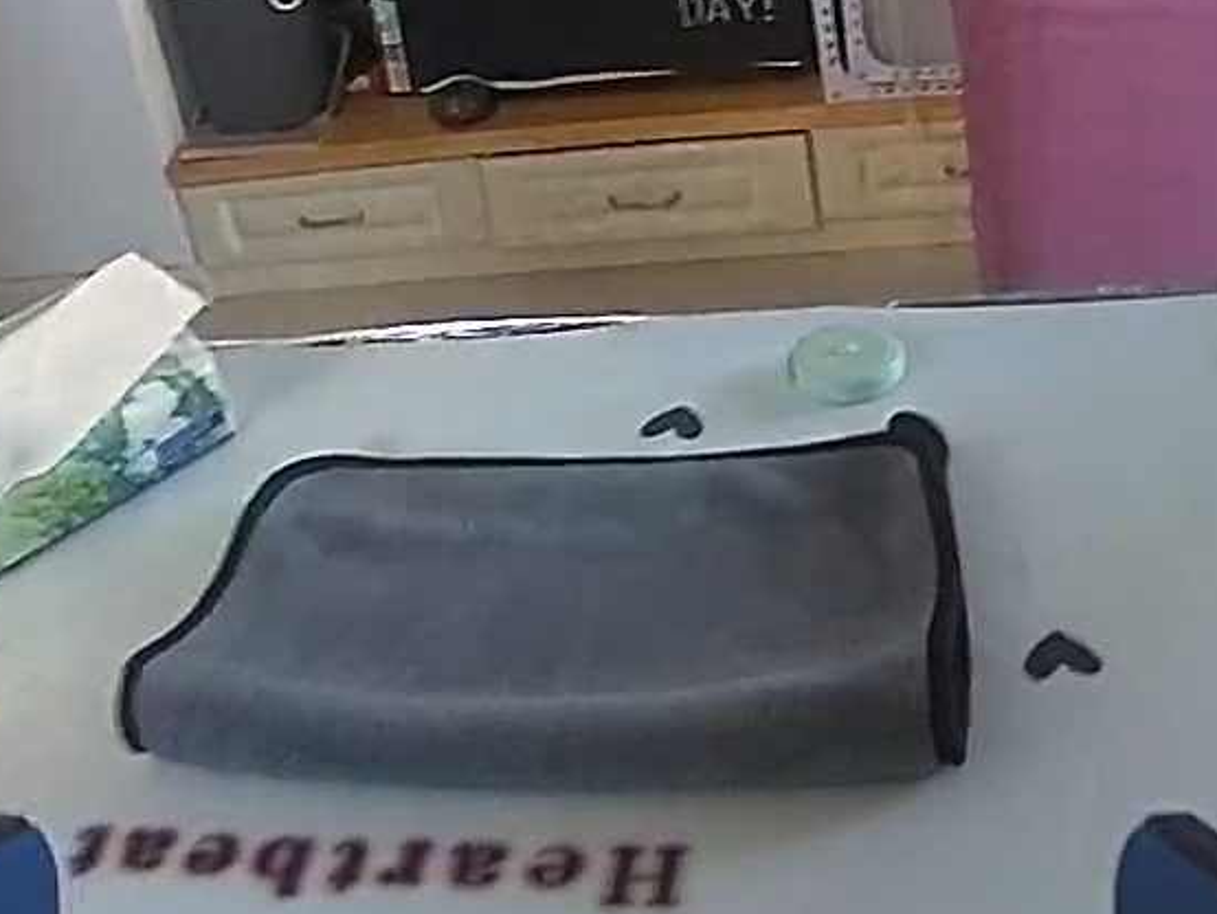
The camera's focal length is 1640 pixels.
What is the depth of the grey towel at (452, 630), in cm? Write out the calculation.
Real size ≈ 29.9 cm
Opposite edges: (139, 653), (960, 594)
Apparent size = √((960 − 139)² + (653 − 594)²) = 823 px
Depth = focal length × real size / apparent size = 1640 × 29.9 / 823 = 59.6 cm
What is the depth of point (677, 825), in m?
0.519
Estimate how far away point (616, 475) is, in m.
0.677
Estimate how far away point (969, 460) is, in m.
0.658
